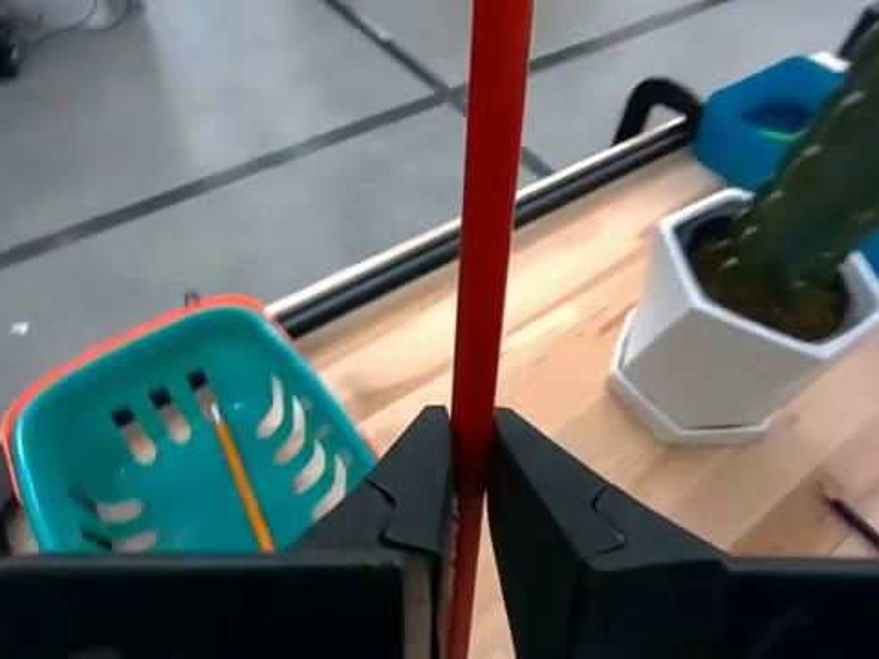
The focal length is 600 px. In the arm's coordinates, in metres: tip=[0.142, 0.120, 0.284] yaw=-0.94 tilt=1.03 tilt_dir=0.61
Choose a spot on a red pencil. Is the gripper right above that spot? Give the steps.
Red pencil: at (488, 220)
Spot straight below the gripper: (478, 438)
Gap right in the picture ~ -0.002 m
Gap up in the picture ~ 0.009 m
Picture right, in the arm's axes = (cos(yaw), sin(yaw)) = (cos(-0.94), sin(-0.94)) = (0.590, -0.808)
Picture up, in the arm's axes = (-sin(yaw), cos(yaw)) = (0.808, 0.590)
Move = gap right * picture right + gap up * picture up = -0.002 * (0.590, -0.808) + 0.009 * (0.808, 0.590) = (0.006, 0.007) m
New position = tip + move = (0.142, 0.120) + (0.006, 0.007) = (0.148, 0.127) m
Distance to move = sqrt(0.006**2 + 0.007**2) = 0.009 m
Lined up (within 0.02 m)? 0.009 < 0.02, so yes
